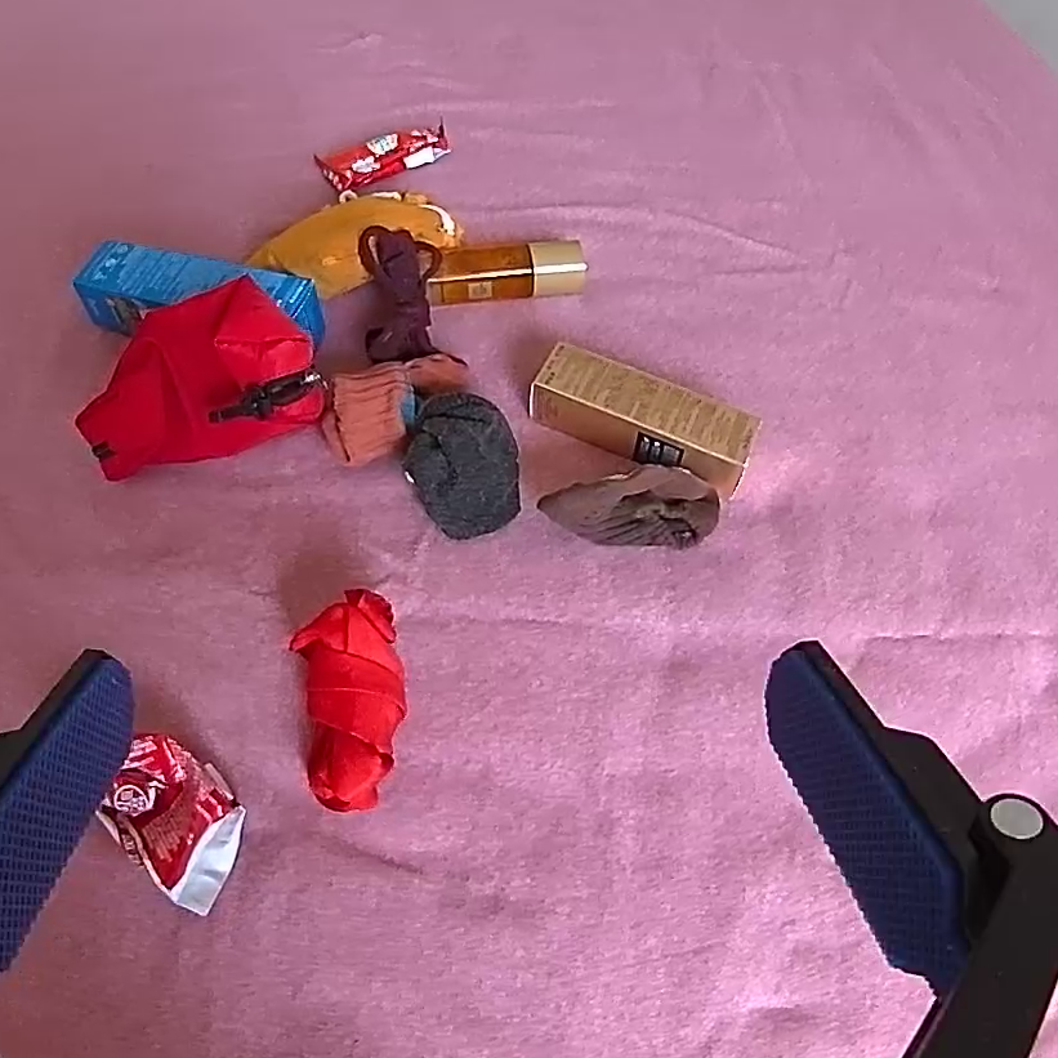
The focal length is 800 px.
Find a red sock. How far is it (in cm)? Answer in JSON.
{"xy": [348, 644], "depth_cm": 33.6}
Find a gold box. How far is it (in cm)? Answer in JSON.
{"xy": [628, 411], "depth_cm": 41.1}
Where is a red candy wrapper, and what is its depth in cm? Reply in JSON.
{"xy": [169, 807], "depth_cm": 30.4}
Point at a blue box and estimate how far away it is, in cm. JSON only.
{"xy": [126, 277], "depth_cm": 48.5}
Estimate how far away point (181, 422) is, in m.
0.42
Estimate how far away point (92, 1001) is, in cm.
26.9
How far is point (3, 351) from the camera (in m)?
0.52
